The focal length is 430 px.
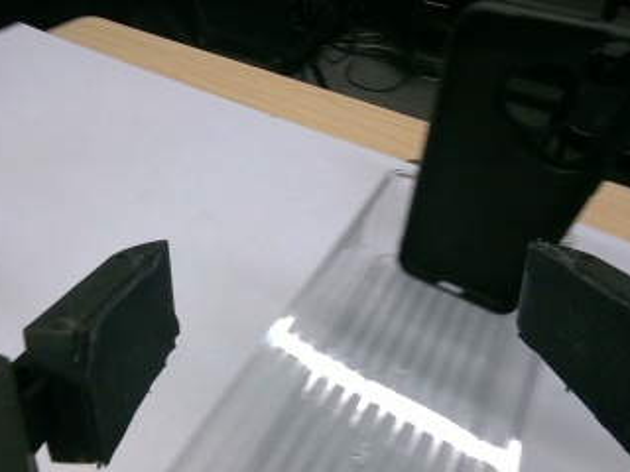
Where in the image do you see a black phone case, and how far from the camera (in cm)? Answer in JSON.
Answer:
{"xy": [512, 168], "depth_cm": 20.3}

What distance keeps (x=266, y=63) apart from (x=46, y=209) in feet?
4.75

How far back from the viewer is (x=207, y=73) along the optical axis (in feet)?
1.64

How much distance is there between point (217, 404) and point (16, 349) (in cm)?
12.9

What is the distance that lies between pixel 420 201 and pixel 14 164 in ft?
1.11

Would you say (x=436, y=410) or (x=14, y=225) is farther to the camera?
(x=14, y=225)

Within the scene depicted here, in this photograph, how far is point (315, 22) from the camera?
1.76m

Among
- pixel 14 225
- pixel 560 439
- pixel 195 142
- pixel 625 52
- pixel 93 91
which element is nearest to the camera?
pixel 625 52

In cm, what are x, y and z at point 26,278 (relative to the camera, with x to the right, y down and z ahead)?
(-19.3, 2.8, 28.2)

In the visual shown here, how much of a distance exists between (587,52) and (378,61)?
1.76 m

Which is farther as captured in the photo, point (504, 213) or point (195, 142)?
point (195, 142)

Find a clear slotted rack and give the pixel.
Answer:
(365, 392)

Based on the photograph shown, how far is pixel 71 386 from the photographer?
0.201 ft

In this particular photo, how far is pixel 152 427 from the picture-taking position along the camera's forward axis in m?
0.22

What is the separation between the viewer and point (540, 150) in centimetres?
19.2

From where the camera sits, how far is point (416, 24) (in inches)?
68.36

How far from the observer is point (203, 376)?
239mm

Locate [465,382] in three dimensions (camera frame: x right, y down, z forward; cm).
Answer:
(8.3, 8.1, 23.7)

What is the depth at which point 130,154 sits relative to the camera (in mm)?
370
